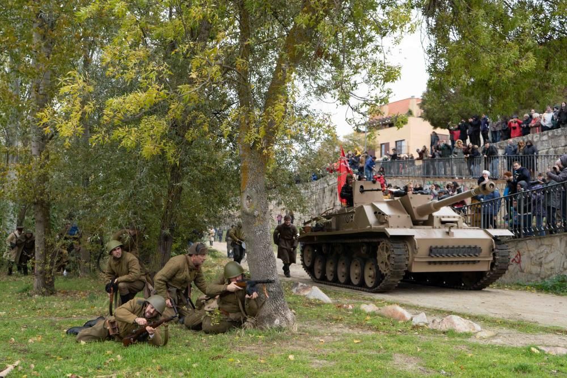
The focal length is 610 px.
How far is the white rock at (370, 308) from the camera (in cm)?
1084.4
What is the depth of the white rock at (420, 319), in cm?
946.9
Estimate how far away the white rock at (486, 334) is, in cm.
858.6
